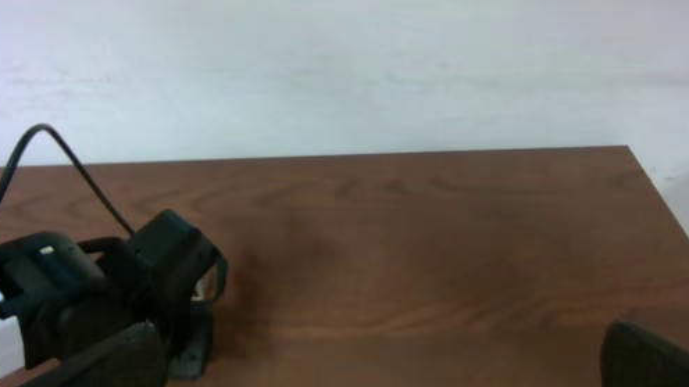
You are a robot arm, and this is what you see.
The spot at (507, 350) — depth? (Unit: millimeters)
574 millimeters.
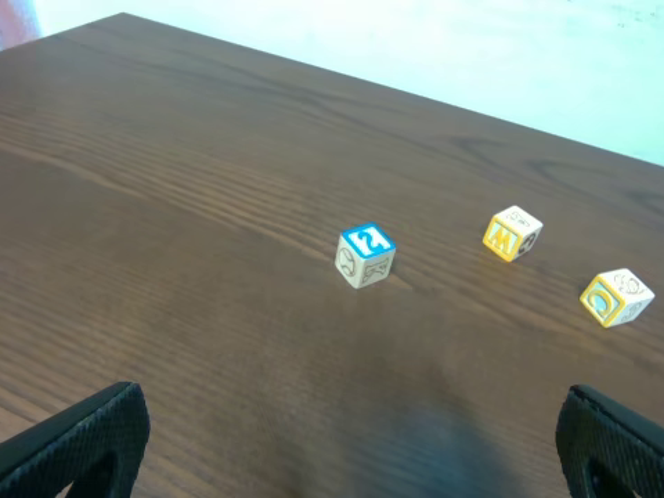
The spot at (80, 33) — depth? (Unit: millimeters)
581 millimeters.
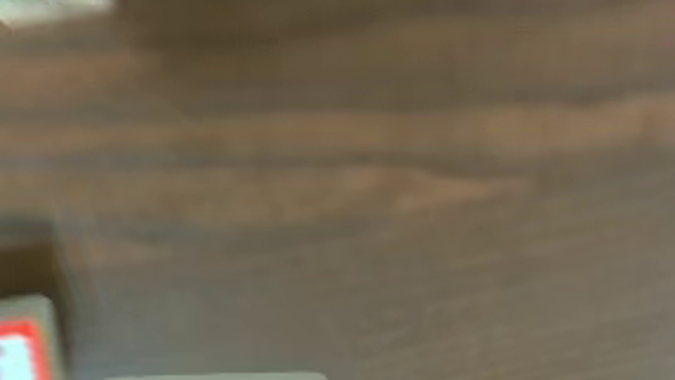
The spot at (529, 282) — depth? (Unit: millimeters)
232 millimeters.
